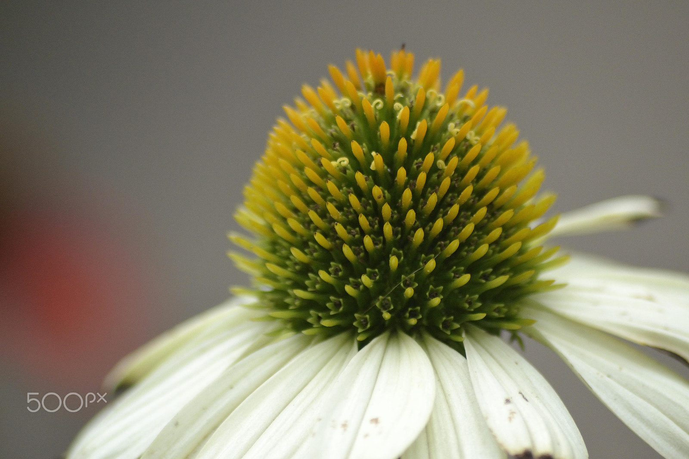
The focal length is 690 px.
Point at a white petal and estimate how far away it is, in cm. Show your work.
Pixel: (178, 339)
Edge pixels: (103, 383), (253, 297)
Span in pixels = √((253 − 103)² + (383 − 297)²) = 173 px
Real span ≈ 2.0 cm
Distance = focal length × real span / span in pixels = 690 × 2.0 / 173 = 8.0 cm
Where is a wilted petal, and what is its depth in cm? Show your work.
Pixel: (519, 401)
Edge pixels: (467, 333), (566, 457)
Span in pixels = √((566 − 467)² + (457 − 333)²) = 159 px
Real span ≈ 1.3 cm
Distance = focal length × real span / span in pixels = 690 × 1.3 / 159 = 5.6 cm
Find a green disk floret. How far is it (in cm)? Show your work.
Pixel: (394, 210)
Edge pixels: (245, 196), (554, 224)
Span in pixels = √((554 − 245)² + (224 − 196)²) = 310 px
Real span ≈ 3.0 cm
Distance = focal length × real span / span in pixels = 690 × 3.0 / 310 = 6.7 cm
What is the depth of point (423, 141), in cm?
7.0
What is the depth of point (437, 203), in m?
0.066
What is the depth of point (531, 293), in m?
0.068
